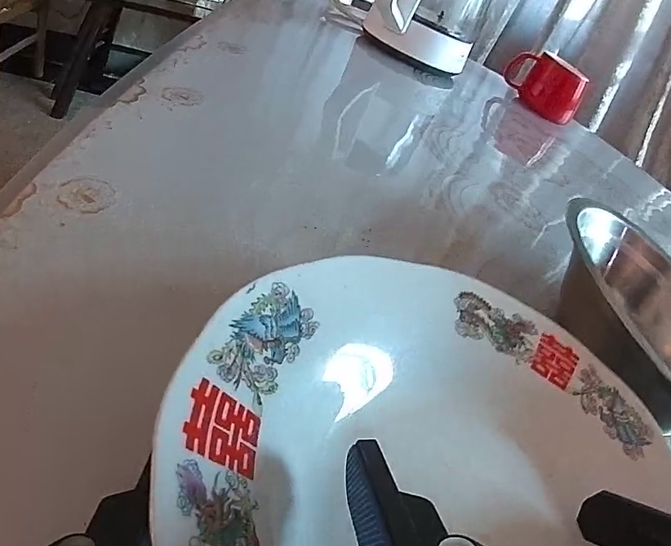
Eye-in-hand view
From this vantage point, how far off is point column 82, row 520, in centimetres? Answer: Roughly 10.7 cm.
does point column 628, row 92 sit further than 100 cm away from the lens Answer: Yes.
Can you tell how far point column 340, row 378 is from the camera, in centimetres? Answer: Roughly 15.2 cm.
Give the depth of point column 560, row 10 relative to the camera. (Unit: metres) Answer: Roughly 1.489 m.
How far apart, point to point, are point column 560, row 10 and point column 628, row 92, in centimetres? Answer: Roughly 37.8 cm.
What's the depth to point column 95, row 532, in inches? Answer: Roughly 2.9 in.
